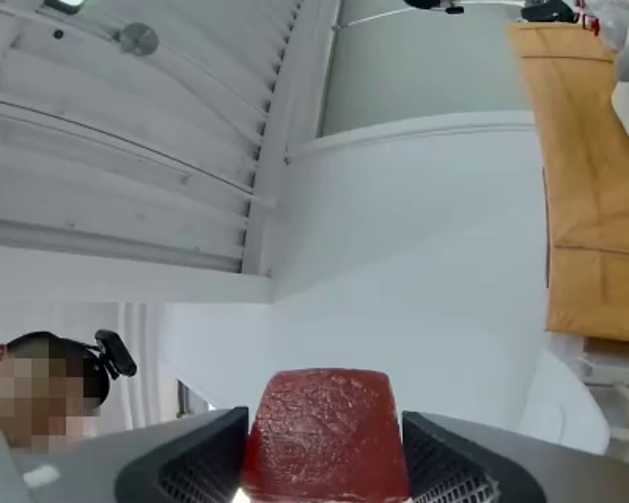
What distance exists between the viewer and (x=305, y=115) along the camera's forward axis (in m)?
2.09

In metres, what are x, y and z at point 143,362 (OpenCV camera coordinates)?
(-2.416, 1.444, 2.674)

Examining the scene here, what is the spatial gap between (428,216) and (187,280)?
135.9cm

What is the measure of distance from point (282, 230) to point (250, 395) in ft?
4.50

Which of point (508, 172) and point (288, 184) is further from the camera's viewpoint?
point (288, 184)

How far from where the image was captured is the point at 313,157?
5.885 ft

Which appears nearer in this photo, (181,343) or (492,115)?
(492,115)

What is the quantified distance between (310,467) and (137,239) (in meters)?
1.56

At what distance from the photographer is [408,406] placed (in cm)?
103.6

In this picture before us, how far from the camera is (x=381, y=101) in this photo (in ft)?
5.79

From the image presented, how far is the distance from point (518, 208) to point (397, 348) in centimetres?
96.3

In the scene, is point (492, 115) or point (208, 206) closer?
point (492, 115)

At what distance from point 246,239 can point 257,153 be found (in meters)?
0.77

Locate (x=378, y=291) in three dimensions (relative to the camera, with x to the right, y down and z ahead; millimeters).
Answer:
(359, 220, 1288)

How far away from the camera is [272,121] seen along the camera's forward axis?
6.594ft

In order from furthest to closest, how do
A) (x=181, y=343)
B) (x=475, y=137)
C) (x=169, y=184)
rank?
1. (x=181, y=343)
2. (x=169, y=184)
3. (x=475, y=137)

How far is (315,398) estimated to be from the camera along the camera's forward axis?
86mm

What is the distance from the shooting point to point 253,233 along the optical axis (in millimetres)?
1822

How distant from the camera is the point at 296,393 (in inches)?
3.49

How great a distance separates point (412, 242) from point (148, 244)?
1.53m

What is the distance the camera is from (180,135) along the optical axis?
1447 mm

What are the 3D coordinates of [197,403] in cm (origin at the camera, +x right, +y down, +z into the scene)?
(-187.6, 228.6, 300.4)

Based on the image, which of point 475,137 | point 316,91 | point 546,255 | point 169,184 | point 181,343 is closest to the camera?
point 546,255
